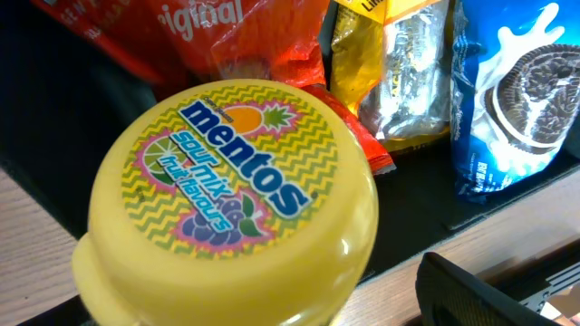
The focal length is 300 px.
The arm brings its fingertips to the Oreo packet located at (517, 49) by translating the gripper 0.076 meters right, 0.063 meters up and 0.034 meters forward.
